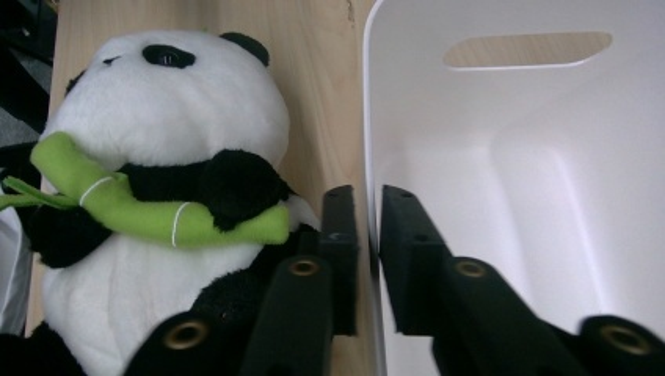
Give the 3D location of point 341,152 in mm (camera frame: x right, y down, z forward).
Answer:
(8, -29, 267)

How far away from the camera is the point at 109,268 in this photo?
0.456 ft

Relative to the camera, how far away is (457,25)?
169 millimetres

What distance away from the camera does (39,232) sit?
0.466 ft

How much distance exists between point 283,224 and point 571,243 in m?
0.208

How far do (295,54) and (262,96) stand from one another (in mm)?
122

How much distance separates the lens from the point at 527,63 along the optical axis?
291 millimetres

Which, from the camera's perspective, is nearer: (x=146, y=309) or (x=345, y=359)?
(x=146, y=309)

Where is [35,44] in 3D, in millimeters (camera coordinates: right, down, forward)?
(-958, -468, 1094)

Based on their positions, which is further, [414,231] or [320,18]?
[320,18]

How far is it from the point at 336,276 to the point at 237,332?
2.6 cm

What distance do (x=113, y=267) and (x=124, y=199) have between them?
0.028 meters

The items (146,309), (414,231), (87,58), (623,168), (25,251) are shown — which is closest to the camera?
(414,231)

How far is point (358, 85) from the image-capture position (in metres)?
0.285

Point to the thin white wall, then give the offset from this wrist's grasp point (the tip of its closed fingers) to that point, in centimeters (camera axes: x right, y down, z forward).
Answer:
(508, 180), offset (12.1, -1.4, 13.7)

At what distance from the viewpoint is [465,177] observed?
25.2cm

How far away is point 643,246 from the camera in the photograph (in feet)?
0.667

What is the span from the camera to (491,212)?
0.245m

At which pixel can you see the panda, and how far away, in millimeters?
(157, 101), 159 millimeters
